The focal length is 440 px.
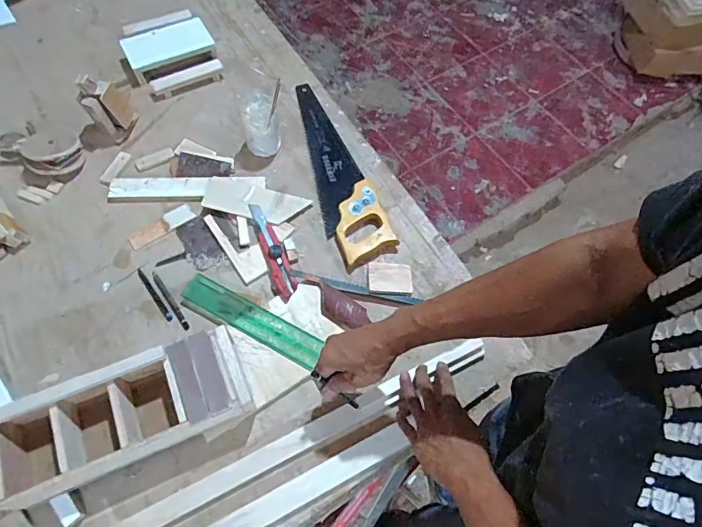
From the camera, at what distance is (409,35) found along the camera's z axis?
188.8 cm

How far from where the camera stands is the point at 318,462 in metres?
0.604

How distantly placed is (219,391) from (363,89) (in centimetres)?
146.6

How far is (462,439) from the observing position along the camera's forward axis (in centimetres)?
51.5

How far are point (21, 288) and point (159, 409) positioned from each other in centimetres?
31.1

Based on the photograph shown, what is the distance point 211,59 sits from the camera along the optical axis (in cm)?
91.8

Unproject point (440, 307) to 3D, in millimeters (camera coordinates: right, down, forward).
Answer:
(95, 47, 469)

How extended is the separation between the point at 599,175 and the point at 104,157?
1.658 metres

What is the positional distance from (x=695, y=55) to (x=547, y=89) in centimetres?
55.2

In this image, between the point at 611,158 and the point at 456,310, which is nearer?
the point at 456,310

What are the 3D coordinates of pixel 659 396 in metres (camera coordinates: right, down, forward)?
(0.199, 0.086, 0.284)

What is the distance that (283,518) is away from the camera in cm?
56.7

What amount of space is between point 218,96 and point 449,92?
111.8 centimetres

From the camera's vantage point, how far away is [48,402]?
1.761 feet

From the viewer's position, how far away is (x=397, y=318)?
50.5 cm

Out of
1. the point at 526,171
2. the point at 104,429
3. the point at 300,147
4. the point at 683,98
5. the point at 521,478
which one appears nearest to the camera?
the point at 521,478

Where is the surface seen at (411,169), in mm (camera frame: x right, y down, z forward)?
(214, -331, 1561)

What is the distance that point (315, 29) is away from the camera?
191.4 cm

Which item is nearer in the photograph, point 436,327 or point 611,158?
point 436,327

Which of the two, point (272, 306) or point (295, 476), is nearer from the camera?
point (295, 476)

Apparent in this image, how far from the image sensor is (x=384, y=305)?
0.698 metres

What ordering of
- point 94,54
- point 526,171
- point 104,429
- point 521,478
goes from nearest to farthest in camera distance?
point 521,478 → point 104,429 → point 94,54 → point 526,171

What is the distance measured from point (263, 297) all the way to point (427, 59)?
1.507 metres
